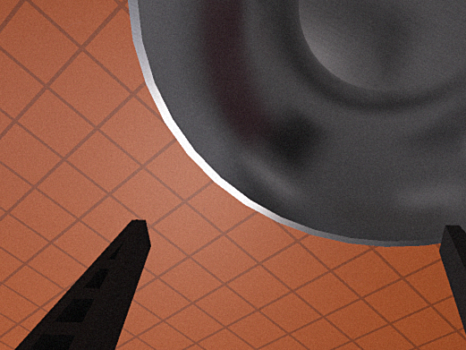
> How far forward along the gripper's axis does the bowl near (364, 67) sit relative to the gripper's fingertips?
2.7 inches
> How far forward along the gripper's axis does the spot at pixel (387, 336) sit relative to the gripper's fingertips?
2.8 inches
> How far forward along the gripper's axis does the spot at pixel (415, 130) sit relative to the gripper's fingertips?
2.4 inches
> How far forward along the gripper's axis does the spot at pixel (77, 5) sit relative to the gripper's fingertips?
3.1 inches
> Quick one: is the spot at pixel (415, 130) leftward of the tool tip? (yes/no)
No
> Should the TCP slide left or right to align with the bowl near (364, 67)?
Right
